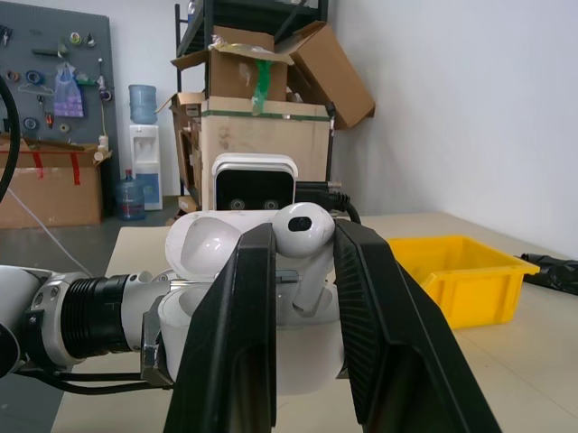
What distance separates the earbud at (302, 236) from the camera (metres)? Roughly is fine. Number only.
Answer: 0.09
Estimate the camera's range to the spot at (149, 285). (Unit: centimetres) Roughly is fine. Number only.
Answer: 24
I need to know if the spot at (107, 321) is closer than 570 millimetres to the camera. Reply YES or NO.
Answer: YES.
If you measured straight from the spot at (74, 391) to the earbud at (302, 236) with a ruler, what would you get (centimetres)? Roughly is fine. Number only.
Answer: 25
